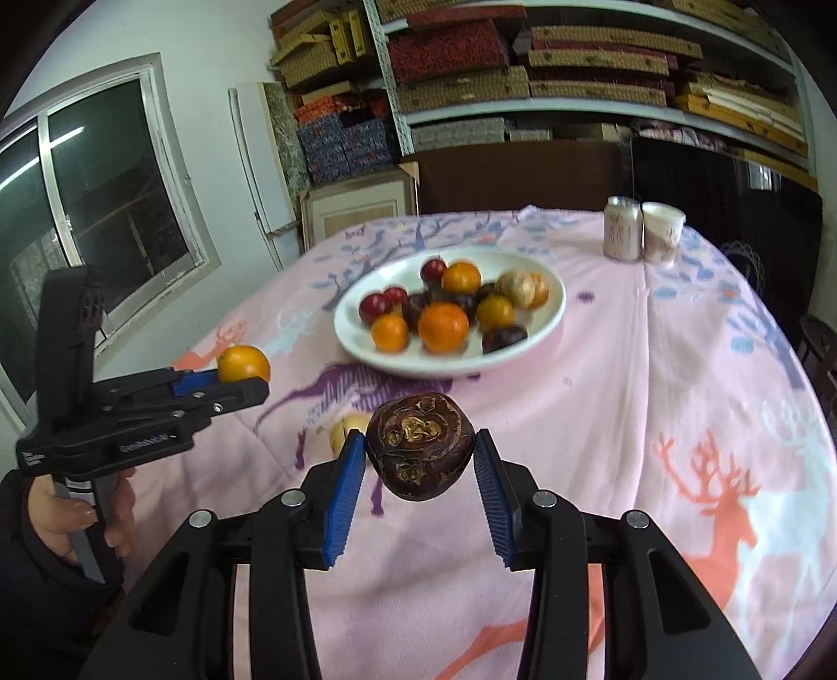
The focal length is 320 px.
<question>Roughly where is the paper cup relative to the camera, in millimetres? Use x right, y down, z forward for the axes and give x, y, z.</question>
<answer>(343, -192, 329)</answer>
